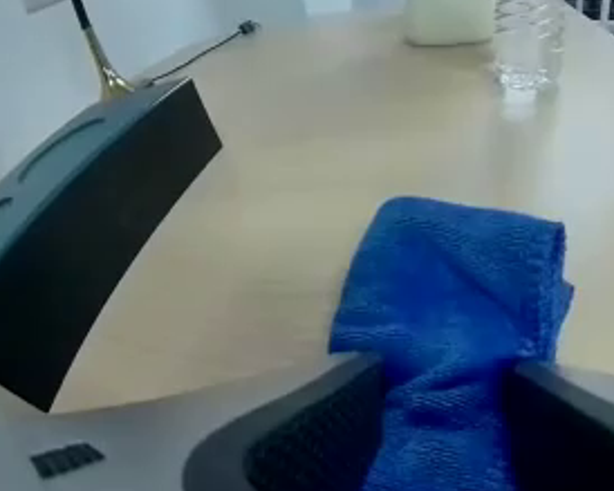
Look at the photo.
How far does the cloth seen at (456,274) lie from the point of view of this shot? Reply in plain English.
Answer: The picture puts the cloth seen at (456,274) at a depth of 4.2 inches.
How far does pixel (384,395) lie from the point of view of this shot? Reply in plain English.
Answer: The picture puts pixel (384,395) at a depth of 4.4 inches.
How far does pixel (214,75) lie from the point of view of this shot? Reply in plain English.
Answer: The picture puts pixel (214,75) at a depth of 21.7 inches.
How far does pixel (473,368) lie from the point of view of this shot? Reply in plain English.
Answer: The picture puts pixel (473,368) at a depth of 3.9 inches.
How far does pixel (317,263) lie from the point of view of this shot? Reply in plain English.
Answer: The picture puts pixel (317,263) at a depth of 7.2 inches.
